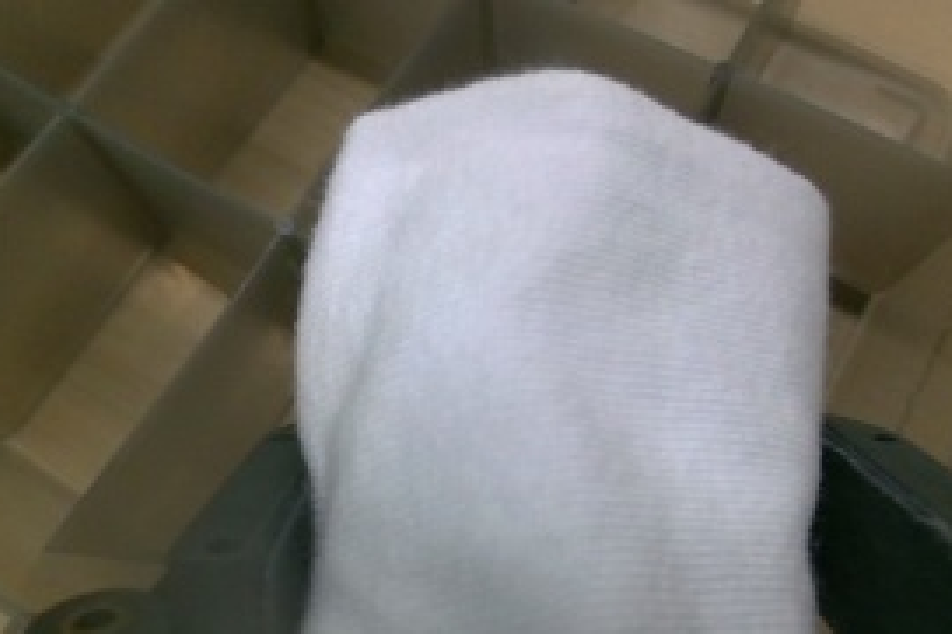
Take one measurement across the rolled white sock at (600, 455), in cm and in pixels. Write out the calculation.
True size ≈ 5.3 cm
Edges: (306, 455), (817, 455)
Apparent size = 817 - 306 = 511 px
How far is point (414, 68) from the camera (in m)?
0.16
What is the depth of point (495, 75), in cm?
19.3
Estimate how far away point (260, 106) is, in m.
0.21
